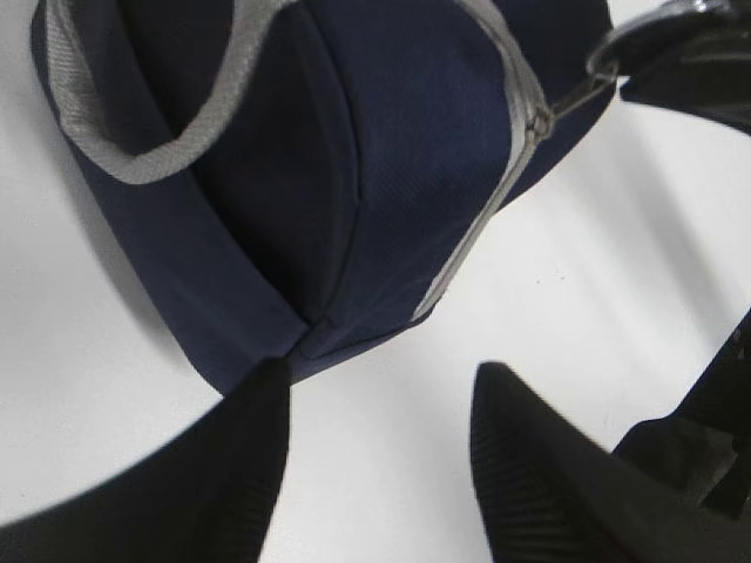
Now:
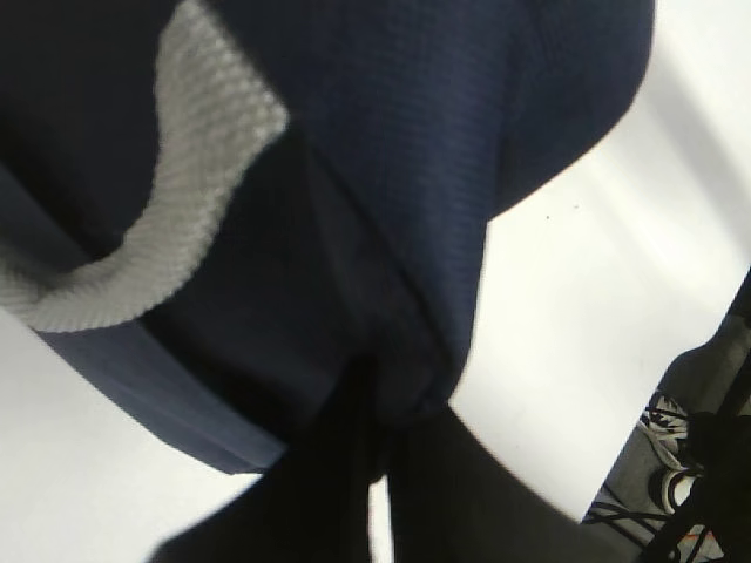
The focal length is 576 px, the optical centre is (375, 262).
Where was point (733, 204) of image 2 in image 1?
[702, 304]
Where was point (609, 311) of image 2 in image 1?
[582, 370]
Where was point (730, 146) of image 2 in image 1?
[704, 254]
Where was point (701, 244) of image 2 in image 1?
[669, 331]
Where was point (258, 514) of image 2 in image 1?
on the gripper
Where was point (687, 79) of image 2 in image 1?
[670, 193]
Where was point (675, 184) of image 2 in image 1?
[651, 277]
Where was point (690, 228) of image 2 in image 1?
[661, 315]
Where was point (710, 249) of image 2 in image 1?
[678, 337]
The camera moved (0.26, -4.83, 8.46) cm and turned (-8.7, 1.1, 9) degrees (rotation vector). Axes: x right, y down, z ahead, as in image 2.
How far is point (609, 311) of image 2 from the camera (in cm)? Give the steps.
Match in image 1: (582, 370)
Lens distortion: small
With the camera's turn undone = (582, 370) rotated by (8.7, -1.1, -9) degrees = (574, 249)
Parallax in y = 249 - 311 = -62 px
Pixels from centre = 249 - 262 = -13 px
Depth = (focal length · move down - pixels from centre · move ahead) / parallax = (576 · (-4.83) - (-13) · 8.46) / (-62) = (-2782.08 - (-109.98)) / (-62) = -2672.1 / (-62) = 43.1 cm
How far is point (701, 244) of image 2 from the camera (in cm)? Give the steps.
Match in image 1: (669, 331)
Lens distortion: small
With the camera's turn undone = (669, 331) rotated by (8.7, -1.1, -9) degrees = (655, 198)
Parallax in x = 655 - 701 = -46 px
Pixels from centre = 655 - 375 = 280 px
Depth = (focal length · move right - pixels from centre · move ahead) / parallax = (576 · 0.26 - 280 · 8.46) / (-46) = (149.76 - 2368.8) / (-46) = -2219.04 / (-46) = 48.2 cm
